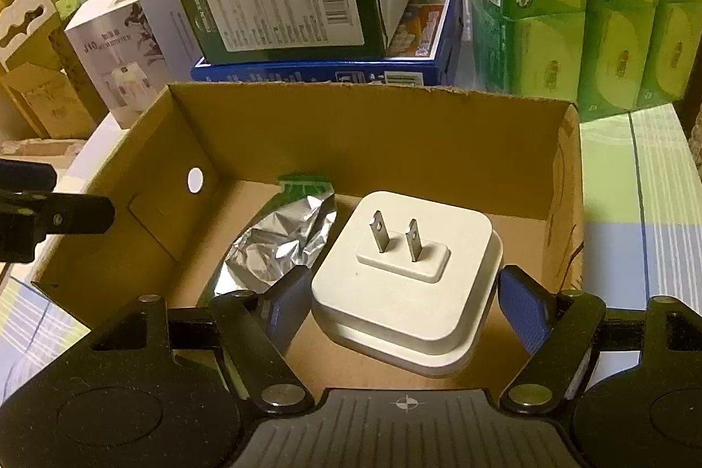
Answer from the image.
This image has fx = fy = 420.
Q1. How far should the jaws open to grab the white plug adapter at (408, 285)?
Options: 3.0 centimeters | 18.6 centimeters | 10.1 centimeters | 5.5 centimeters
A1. 5.5 centimeters

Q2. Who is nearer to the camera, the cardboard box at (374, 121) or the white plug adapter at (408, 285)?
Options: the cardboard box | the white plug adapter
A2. the white plug adapter

